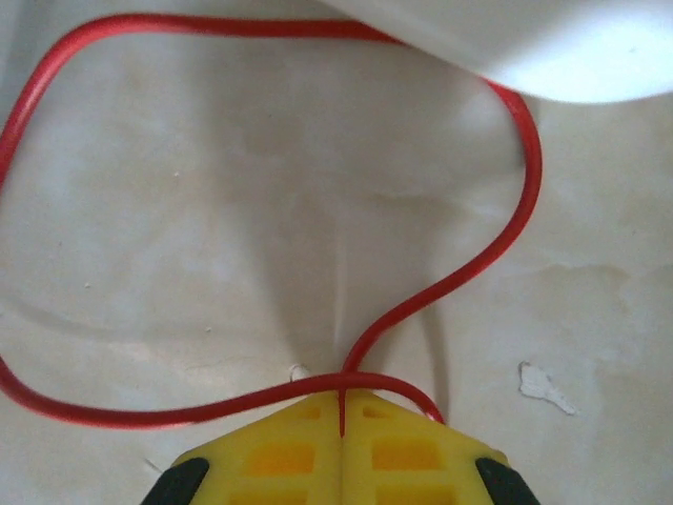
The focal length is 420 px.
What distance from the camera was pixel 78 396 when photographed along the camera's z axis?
0.096 meters

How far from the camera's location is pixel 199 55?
85 millimetres

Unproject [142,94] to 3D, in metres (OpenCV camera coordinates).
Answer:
(-0.041, -0.034, 0.086)

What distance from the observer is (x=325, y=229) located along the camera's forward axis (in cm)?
8.9

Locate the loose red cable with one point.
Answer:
(232, 21)

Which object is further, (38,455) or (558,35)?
(38,455)

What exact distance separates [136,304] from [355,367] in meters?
0.051

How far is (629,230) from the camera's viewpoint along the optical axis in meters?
0.087

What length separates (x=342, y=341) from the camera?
3.63 inches

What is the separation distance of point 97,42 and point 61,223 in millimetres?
39

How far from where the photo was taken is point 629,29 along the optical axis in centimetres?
7.6

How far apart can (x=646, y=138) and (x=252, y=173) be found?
0.269 feet

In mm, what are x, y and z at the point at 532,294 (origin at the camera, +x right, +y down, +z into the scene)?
(43, 8, 90)

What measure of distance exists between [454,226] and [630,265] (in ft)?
0.128

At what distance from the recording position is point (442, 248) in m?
0.089

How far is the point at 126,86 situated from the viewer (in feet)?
0.283
